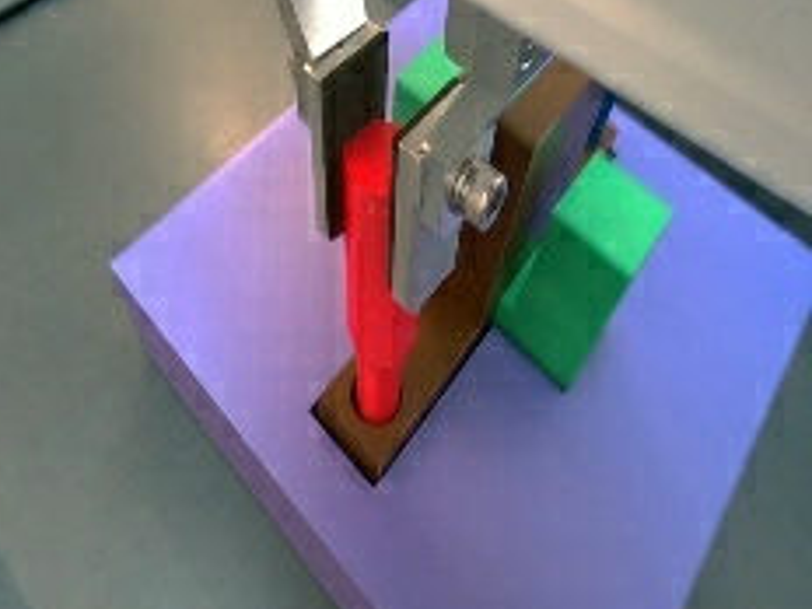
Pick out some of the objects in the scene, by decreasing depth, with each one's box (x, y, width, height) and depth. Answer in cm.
- green block: [392, 38, 70, 88]; 20.5 cm
- green block: [494, 154, 178, 234]; 17.9 cm
- brown bracket: [312, 63, 290, 420]; 15.7 cm

